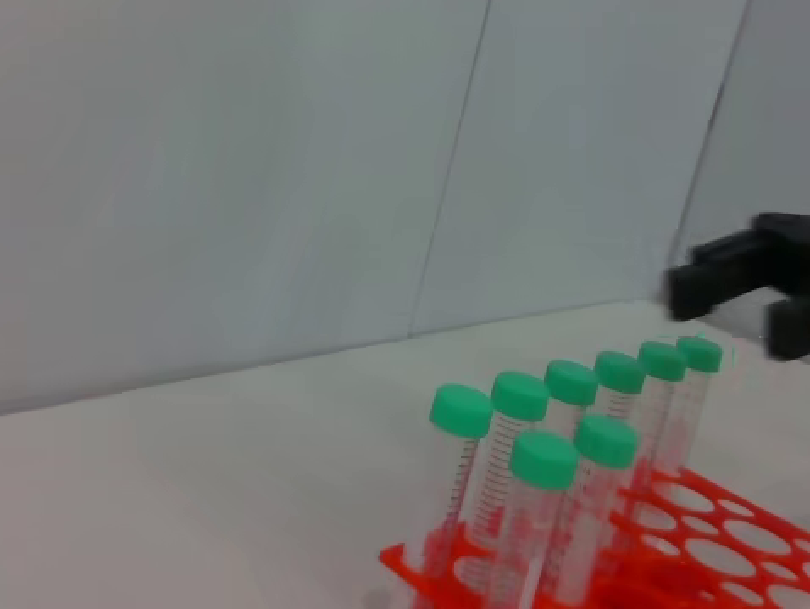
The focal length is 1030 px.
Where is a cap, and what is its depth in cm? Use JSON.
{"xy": [543, 457], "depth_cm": 32.3}
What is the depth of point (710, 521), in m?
0.454
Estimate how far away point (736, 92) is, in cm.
96.3
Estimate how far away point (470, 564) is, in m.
0.358
